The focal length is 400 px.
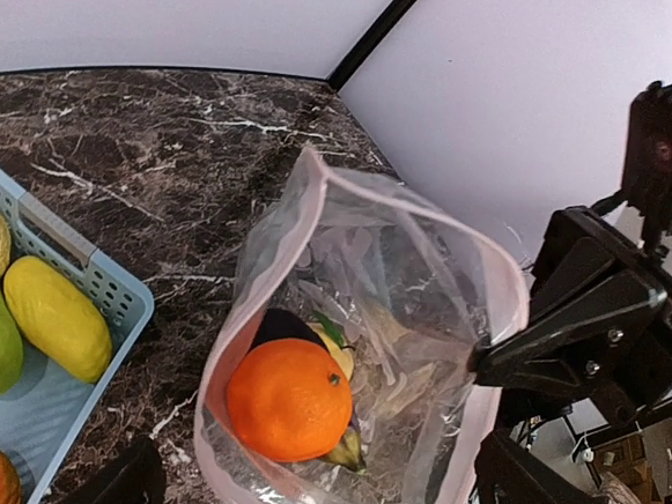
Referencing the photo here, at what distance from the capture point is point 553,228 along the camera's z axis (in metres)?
0.180

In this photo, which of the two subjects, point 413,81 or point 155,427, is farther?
point 413,81

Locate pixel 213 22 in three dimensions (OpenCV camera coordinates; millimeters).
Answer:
(-197, -378, 555)

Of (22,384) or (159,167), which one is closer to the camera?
(22,384)

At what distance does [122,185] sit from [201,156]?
0.128 metres

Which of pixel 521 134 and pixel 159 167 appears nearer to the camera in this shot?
pixel 159 167

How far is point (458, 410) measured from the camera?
0.155 m

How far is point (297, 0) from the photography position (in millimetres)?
616

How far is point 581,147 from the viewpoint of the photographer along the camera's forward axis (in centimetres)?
61.9

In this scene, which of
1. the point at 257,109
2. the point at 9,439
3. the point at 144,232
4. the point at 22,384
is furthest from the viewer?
the point at 257,109

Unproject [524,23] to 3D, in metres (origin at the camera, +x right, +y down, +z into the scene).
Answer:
(0.369, -0.435, 0.619)

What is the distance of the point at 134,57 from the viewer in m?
0.515

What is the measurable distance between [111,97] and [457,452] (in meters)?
0.549

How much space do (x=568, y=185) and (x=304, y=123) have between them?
1.657 ft

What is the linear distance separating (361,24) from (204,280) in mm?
673

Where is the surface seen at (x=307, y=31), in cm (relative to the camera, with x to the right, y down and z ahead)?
(-5.3, -43.8, 70.7)

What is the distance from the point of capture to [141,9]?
450 mm

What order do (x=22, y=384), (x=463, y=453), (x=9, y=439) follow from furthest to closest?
(x=22, y=384), (x=9, y=439), (x=463, y=453)

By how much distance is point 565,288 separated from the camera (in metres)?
0.142

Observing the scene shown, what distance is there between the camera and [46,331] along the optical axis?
238 millimetres

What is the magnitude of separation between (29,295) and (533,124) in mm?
794

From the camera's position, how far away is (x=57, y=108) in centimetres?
38.7

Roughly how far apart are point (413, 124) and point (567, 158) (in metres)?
0.339
